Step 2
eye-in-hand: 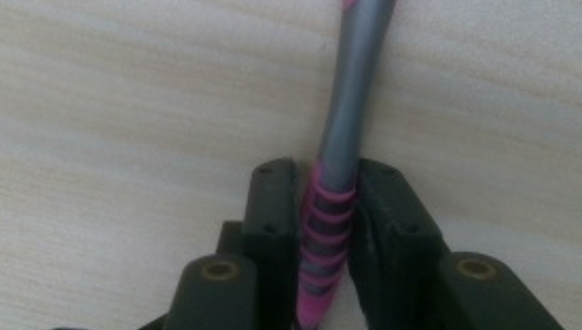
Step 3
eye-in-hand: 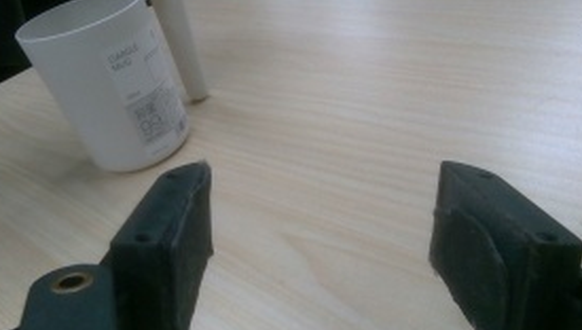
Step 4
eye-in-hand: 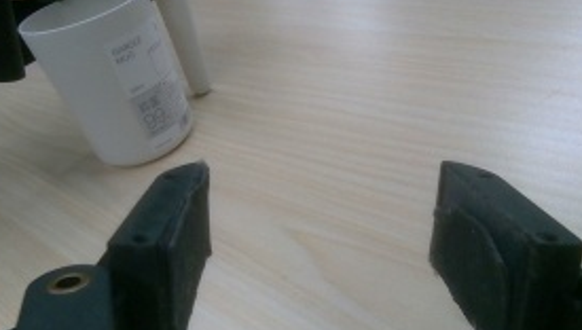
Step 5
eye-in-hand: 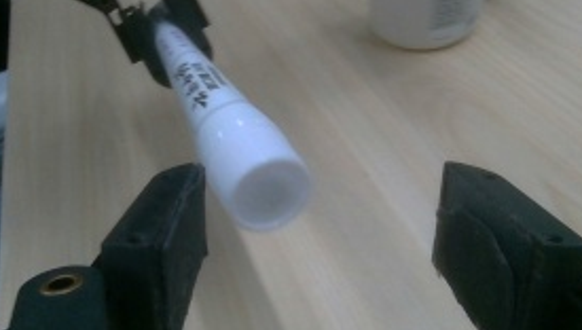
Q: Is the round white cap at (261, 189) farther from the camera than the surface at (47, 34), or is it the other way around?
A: The surface at (47, 34)
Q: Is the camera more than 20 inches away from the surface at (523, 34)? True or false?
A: False
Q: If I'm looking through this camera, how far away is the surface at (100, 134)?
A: 11.0 inches
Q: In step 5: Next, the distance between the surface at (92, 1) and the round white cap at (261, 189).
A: 4.9 inches
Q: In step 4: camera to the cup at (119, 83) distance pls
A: 10.1 inches
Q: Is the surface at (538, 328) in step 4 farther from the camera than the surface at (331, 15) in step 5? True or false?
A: False
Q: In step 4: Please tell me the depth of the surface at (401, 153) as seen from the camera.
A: 9.9 inches
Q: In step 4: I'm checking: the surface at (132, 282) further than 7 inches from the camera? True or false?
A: False
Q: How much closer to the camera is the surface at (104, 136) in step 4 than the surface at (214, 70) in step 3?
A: 4.7 inches
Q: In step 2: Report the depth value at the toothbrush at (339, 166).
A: 3.3 inches
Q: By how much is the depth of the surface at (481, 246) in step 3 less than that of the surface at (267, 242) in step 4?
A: 5.4 inches
